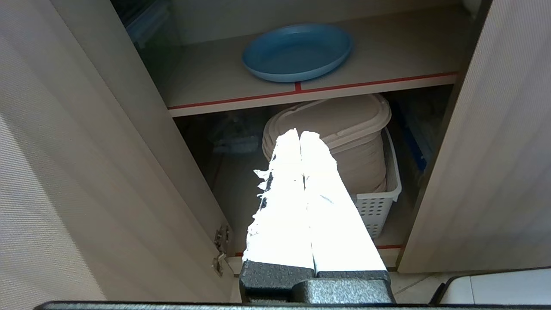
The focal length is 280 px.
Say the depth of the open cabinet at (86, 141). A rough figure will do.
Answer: roughly 292 millimeters
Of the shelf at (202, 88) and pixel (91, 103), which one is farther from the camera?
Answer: the shelf at (202, 88)
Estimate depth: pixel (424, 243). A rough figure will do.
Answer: roughly 550 millimeters
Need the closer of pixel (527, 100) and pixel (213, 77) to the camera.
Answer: pixel (527, 100)
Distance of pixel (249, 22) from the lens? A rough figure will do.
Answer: roughly 632 millimeters
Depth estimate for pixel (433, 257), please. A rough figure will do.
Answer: roughly 589 millimeters
